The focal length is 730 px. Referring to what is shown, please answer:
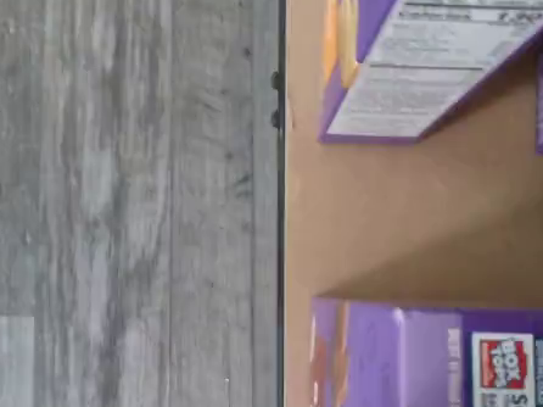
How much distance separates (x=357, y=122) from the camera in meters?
0.312

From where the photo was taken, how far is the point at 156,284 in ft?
1.369

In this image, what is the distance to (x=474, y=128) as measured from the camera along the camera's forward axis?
36.1cm

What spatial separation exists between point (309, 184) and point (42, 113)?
171mm

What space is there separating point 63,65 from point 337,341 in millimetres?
270

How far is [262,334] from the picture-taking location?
0.417m

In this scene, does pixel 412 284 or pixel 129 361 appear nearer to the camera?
pixel 412 284

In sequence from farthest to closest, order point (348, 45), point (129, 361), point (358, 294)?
point (129, 361)
point (358, 294)
point (348, 45)

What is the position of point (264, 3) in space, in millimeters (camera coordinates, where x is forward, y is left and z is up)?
(439, 4, 118)

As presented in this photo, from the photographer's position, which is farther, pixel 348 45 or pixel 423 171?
pixel 423 171

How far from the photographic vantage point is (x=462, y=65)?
0.230 metres

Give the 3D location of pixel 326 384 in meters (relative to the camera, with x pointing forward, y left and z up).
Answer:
(0.258, -0.020, -0.064)

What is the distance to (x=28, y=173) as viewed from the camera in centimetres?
42.2

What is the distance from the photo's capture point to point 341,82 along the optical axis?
0.267 metres

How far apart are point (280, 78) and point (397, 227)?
0.096 m

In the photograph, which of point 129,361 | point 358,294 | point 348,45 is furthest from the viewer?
point 129,361

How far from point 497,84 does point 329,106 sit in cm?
10.6

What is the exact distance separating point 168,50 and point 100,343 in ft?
0.569

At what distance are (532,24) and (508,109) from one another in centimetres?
17.3

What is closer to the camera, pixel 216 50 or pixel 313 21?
pixel 313 21

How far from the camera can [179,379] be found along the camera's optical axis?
0.412 m

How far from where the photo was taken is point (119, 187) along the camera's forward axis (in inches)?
16.65

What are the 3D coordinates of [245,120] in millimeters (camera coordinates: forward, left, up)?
(430, 15, 49)
